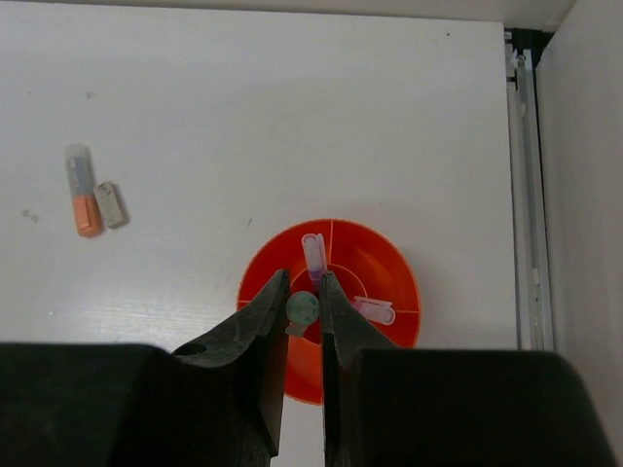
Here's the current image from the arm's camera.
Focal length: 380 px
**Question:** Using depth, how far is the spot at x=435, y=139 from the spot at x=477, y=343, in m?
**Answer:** 0.232m

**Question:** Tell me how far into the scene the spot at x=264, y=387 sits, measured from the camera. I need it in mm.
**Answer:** 82mm

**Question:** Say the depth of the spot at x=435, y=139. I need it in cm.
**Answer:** 44.9cm

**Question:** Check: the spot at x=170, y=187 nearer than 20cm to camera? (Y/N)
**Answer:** N

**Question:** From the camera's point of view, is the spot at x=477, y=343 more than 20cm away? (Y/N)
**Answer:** Y

